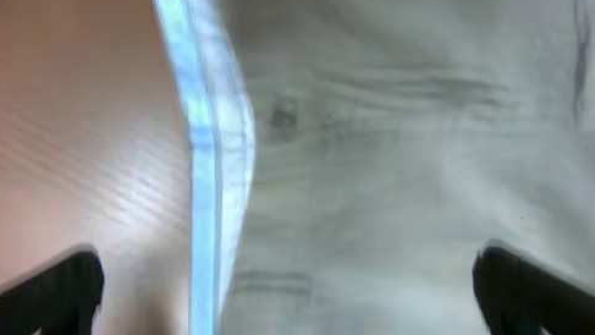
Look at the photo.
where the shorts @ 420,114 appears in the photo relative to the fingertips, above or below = above
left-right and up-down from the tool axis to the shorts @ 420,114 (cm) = right: 8.5 and down: 3.3
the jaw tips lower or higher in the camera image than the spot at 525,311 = higher
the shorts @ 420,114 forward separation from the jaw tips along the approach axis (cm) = 16.2
